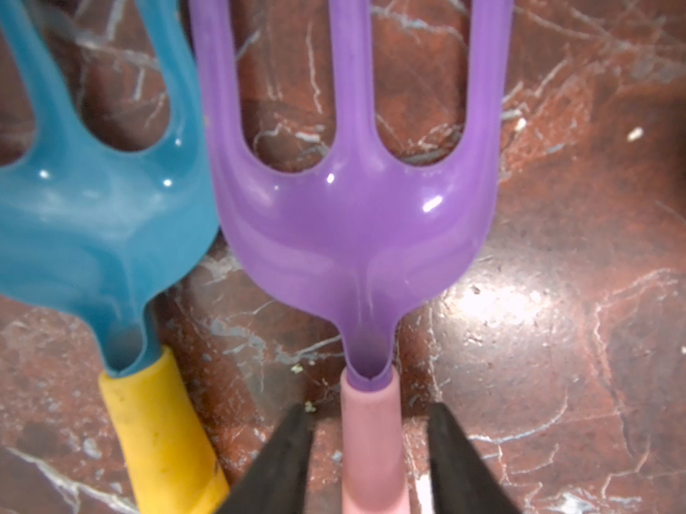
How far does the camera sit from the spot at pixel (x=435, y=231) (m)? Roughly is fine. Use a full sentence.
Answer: The distance between the lens and the spot at pixel (x=435, y=231) is 0.07 meters.
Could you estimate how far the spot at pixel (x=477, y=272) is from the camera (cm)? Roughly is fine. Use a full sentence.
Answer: The spot at pixel (x=477, y=272) has a depth from the camera of 8 centimeters.
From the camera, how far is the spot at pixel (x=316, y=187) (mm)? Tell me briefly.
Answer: The depth of the spot at pixel (x=316, y=187) is 71 millimeters.
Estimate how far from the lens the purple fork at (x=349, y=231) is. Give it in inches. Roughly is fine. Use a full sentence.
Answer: The purple fork at (x=349, y=231) has a depth from the camera of 3 inches.
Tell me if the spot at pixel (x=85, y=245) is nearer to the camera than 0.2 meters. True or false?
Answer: True.
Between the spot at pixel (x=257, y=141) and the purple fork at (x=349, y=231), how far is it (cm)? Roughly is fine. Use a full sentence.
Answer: In the real scene, the purple fork at (x=349, y=231) and the spot at pixel (x=257, y=141) are separated by 3 centimeters, point to point.
